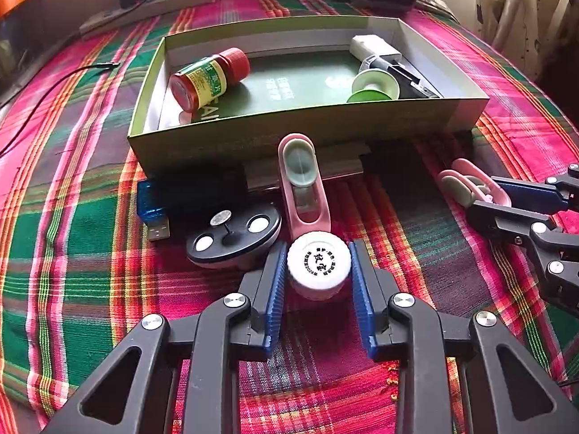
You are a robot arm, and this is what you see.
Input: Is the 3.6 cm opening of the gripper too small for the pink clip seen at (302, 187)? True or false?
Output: false
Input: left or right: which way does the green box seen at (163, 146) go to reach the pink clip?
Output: right
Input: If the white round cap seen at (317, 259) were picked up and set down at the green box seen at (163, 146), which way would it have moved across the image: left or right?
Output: left
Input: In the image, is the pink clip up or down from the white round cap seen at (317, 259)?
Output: up
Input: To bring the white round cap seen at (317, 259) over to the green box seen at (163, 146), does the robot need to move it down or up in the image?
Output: up
